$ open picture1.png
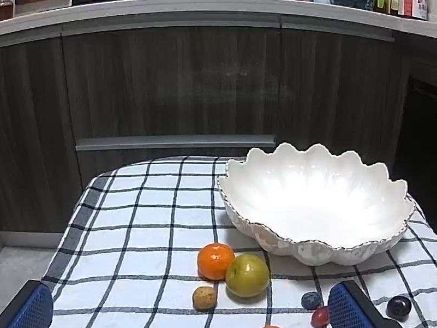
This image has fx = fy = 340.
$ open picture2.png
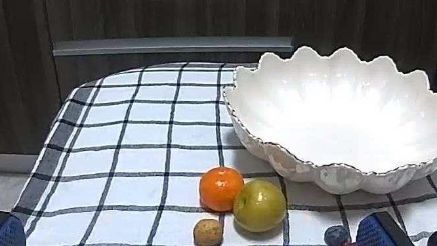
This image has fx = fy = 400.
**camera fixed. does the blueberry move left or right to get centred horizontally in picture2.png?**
Left.

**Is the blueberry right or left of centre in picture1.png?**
Right.

